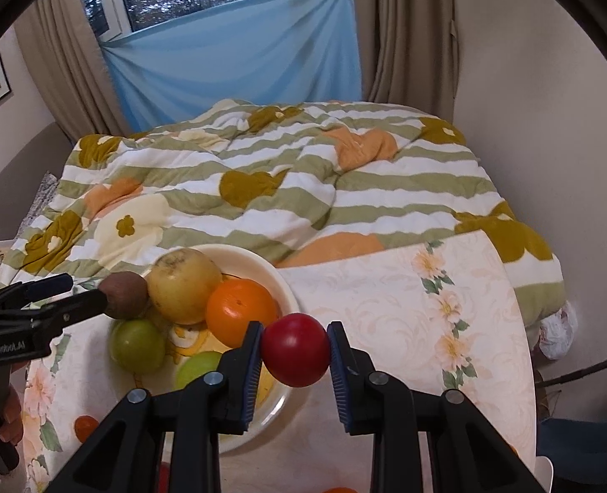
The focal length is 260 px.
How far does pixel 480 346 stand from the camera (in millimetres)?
187

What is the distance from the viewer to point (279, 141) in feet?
2.617

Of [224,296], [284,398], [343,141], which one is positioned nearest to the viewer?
[284,398]

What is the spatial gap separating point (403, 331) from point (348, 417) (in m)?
0.171

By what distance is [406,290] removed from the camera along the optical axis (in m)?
0.237

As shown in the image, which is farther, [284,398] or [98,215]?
[98,215]

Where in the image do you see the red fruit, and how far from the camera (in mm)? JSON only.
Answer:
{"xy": [296, 350], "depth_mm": 95}

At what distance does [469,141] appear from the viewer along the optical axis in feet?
2.881

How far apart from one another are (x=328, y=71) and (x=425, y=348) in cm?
133.7

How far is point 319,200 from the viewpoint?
560 millimetres

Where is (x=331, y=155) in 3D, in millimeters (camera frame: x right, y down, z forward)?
(74, -238, 640)

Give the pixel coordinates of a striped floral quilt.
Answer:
(276, 189)

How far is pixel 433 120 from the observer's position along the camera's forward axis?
0.829 metres

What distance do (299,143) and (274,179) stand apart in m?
0.194

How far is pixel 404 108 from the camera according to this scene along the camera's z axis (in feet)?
3.077

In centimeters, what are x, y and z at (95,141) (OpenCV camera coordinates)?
(-85.6, -46.5, 74.5)

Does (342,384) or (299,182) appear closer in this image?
(342,384)

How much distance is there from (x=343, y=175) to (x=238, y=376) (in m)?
0.651

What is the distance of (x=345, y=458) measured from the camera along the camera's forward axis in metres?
0.147

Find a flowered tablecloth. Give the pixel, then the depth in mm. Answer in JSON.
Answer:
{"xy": [410, 314], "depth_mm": 220}
